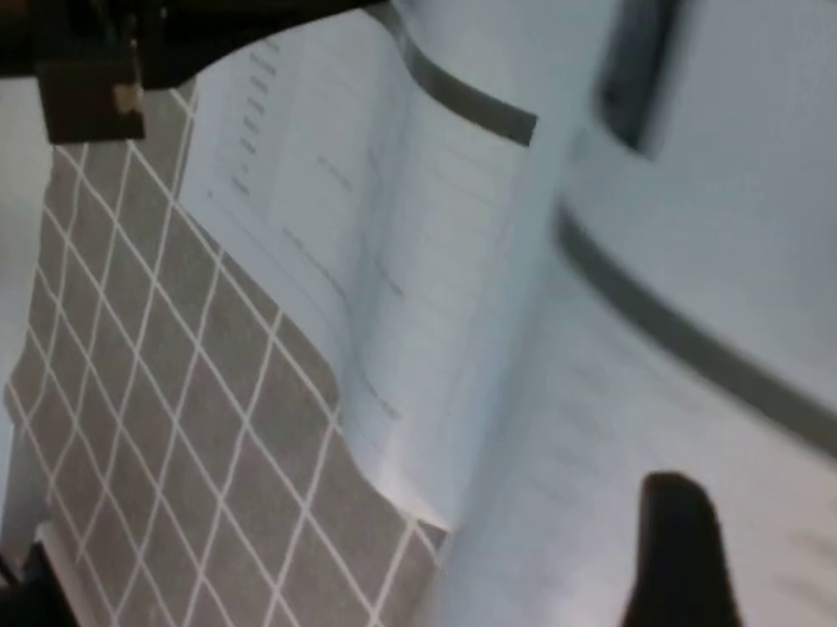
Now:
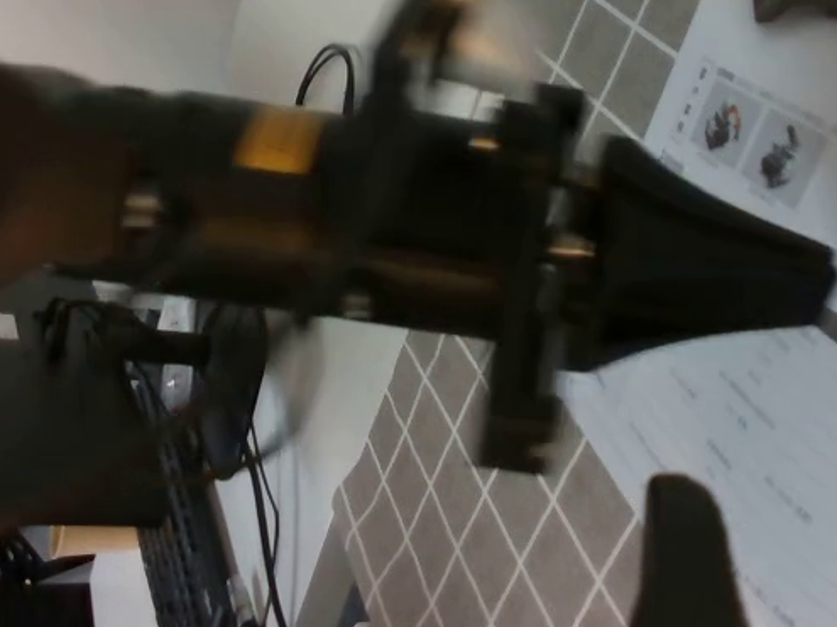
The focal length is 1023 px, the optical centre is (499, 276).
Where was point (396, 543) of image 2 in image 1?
[66, 430]
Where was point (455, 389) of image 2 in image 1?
[96, 246]
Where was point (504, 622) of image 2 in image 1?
[170, 488]
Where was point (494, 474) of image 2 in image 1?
[142, 330]
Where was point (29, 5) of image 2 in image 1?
out of view
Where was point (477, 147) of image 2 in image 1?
moved
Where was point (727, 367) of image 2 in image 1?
[326, 148]
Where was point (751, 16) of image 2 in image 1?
out of view
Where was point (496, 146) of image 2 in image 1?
moved
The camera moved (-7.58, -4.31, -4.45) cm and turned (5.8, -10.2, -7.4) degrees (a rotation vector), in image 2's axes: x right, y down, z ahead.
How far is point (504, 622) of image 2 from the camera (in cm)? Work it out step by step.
Match in image 1: (170, 488)
Lens distortion: small
Without the rotation = (170, 488) rotated by (-5.8, 10.2, 7.4) degrees = (326, 555)
Disparity in x = 326 - 504 = -178 px
Pixels from centre = 326 - 499 = -173 px
Depth = (focal length * move right - pixels from centre * move ahead) / disparity = (1023 * (-7.58) - (-173) * (-4.45)) / (-178) = (-7754.34 - 769.85) / (-178) = -8524.19 / (-178) = 47.9 cm
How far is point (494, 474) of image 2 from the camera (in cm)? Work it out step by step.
Match in image 1: (142, 330)
Lens distortion: small
Without the rotation = (142, 330) rotated by (-5.8, 10.2, 7.4) degrees = (324, 396)
Disparity in x = 324 - 494 = -170 px
Pixels from centre = 324 - 499 = -175 px
Depth = (focal length * move right - pixels from centre * move ahead) / disparity = (1023 * (-7.58) - (-175) * (-4.45)) / (-170) = (-7754.34 - 778.75) / (-170) = -8533.09 / (-170) = 50.2 cm
